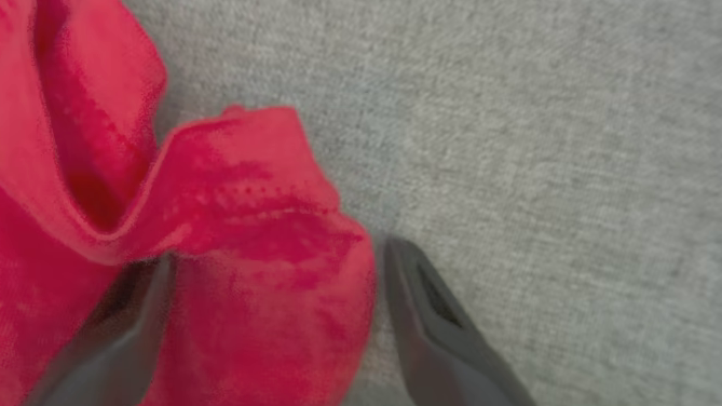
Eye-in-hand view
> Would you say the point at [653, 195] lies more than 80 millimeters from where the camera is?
Yep.
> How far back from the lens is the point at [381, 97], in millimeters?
120 millimeters.
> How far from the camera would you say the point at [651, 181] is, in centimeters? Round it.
12 centimeters.
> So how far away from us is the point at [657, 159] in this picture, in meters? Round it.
0.12 meters.
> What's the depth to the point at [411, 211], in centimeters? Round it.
12 centimeters.
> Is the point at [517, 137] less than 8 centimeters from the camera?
Nope.
